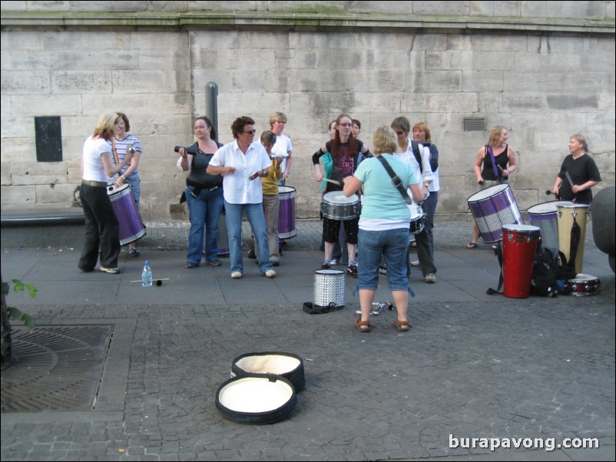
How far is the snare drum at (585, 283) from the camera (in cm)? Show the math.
Endpoints: (566, 286), (600, 285)
Real size ~ 37.2 cm
Size in pixels = sqrt((600 - 566)**2 + (286 - 285)**2) = 34 px
Focal length ~ 740 px
Depth = focal length * real size / size in pixels = 740 * 37.2 / 34 = 809.6 cm
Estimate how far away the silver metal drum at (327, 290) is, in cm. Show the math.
Endpoints: (329, 269), (329, 306)
Real size ~ 36.2 cm
Size in pixels = 306 - 269 = 37 px
Depth = focal length * real size / size in pixels = 740 * 36.2 / 37 = 724.0 cm
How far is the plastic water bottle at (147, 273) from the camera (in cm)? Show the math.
Endpoints: (147, 260), (147, 287)
Real size ~ 29.3 cm
Size in pixels = 287 - 260 = 27 px
Depth = focal length * real size / size in pixels = 740 * 29.3 / 27 = 803.0 cm
